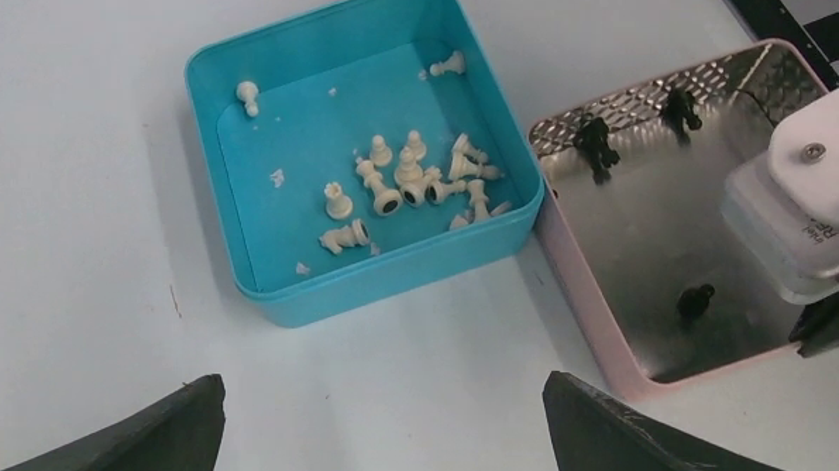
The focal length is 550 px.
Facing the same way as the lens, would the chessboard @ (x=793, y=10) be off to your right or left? right
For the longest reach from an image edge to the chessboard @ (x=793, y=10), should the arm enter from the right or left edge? left
